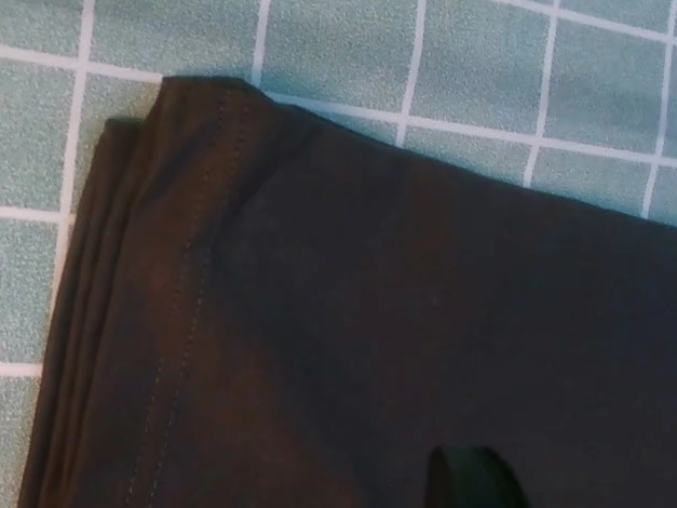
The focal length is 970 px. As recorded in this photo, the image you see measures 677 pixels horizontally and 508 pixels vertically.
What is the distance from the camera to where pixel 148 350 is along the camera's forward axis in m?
0.245

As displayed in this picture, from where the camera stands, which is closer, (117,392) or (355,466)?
(117,392)

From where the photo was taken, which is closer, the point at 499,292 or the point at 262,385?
the point at 262,385

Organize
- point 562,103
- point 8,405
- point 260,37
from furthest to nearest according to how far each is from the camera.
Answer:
1. point 562,103
2. point 260,37
3. point 8,405

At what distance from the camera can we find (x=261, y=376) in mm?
257

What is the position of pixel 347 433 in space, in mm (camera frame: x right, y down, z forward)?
(2, 49, 267)

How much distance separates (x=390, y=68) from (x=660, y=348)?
12.3 cm

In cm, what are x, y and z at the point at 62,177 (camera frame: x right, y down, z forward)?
(-6.9, -1.9, 24.0)

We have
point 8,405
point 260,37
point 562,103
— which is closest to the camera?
point 8,405

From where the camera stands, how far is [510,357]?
292mm

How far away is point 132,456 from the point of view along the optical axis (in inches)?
9.61

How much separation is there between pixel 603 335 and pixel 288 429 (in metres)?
0.106

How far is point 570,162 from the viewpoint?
12.29 inches

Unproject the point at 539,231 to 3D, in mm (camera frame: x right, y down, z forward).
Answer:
(59, -6, 298)

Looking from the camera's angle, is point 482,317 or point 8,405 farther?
point 482,317

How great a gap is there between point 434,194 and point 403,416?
0.063m

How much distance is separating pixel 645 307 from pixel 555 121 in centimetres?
6.4

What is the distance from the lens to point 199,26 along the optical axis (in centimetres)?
25.5

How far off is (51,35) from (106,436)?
101mm

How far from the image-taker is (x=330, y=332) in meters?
0.266

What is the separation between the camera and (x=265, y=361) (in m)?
0.258

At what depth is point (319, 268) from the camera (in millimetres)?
265

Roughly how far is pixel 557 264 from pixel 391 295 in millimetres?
57
